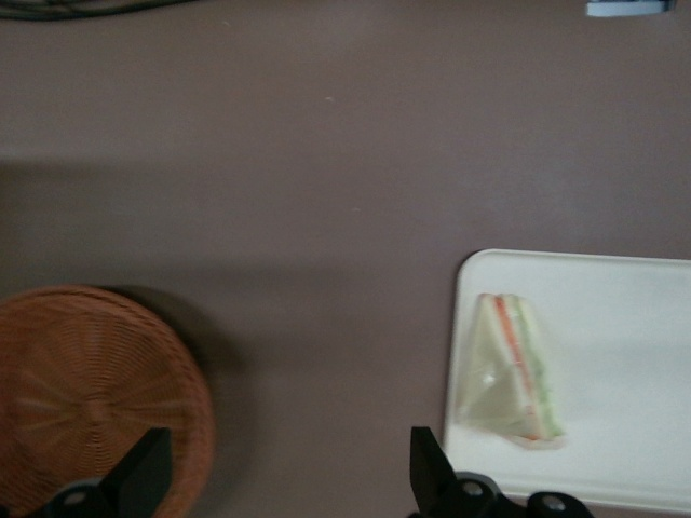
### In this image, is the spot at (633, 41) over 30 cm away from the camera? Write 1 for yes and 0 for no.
1

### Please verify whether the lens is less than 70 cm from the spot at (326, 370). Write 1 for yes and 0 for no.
1

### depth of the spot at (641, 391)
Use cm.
44 cm

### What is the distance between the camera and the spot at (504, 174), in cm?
45 cm

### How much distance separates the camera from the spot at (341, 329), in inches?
18 in

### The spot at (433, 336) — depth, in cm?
46 cm

